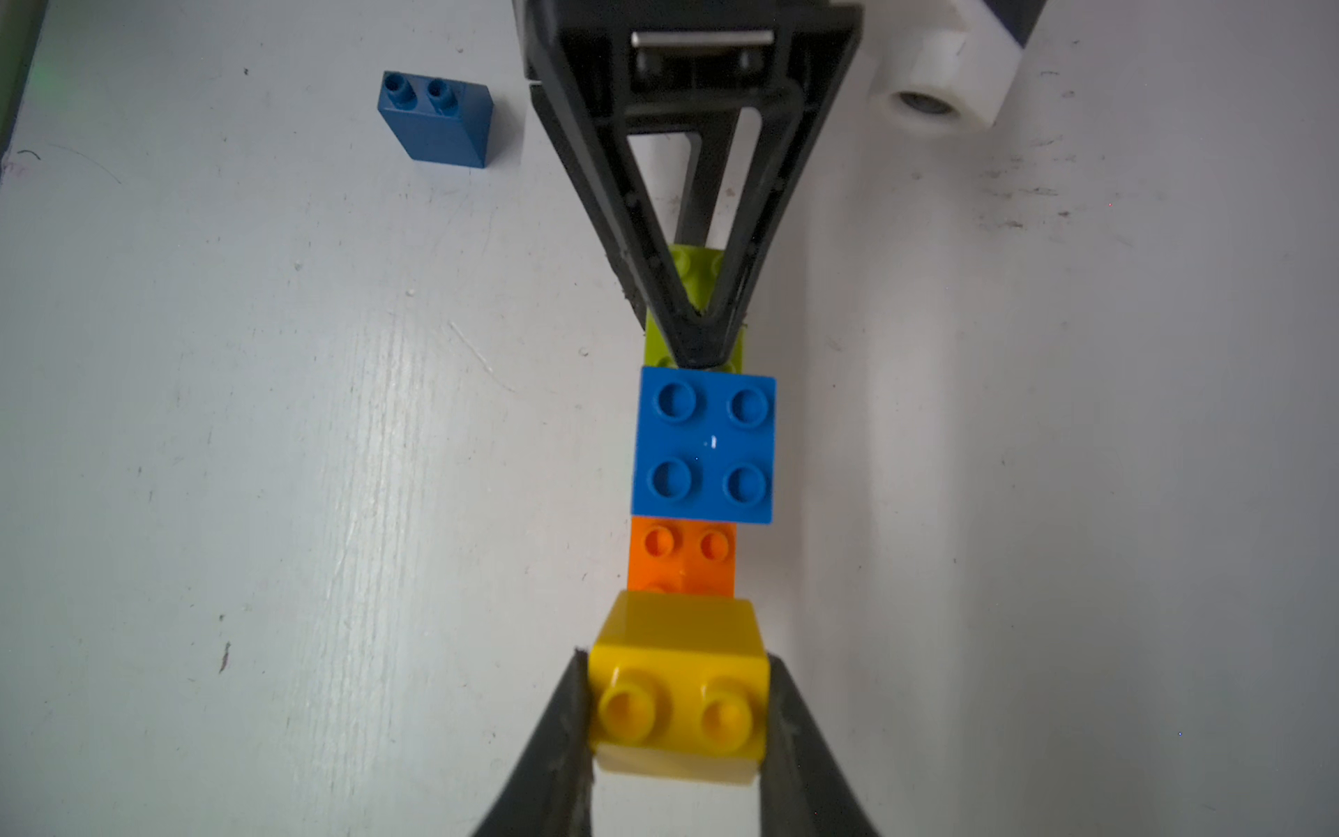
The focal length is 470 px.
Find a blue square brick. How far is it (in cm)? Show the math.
Position in the image: (702, 446)
Edge pixels: (636, 441), (774, 450)
Span in pixels = sqrt((774 - 636)^2 + (450 - 441)^2) = 138 px
Real span: about 3.1 cm
Distance from the camera = focal length * real span / span in pixels = 470 * 3.1 / 138 = 10.6 cm
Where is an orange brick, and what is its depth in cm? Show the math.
Position in the image: (681, 562)
Edge pixels: (630, 553), (735, 561)
Span in pixels = sqrt((735 - 630)^2 + (561 - 553)^2) = 105 px
Real span: about 2.5 cm
Distance from the camera = focal length * real span / span in pixels = 470 * 2.5 / 105 = 11.2 cm
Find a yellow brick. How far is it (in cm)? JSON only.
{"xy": [677, 652], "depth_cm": 8.1}
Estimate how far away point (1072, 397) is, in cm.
22.4
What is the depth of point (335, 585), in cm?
18.2
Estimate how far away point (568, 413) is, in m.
0.199
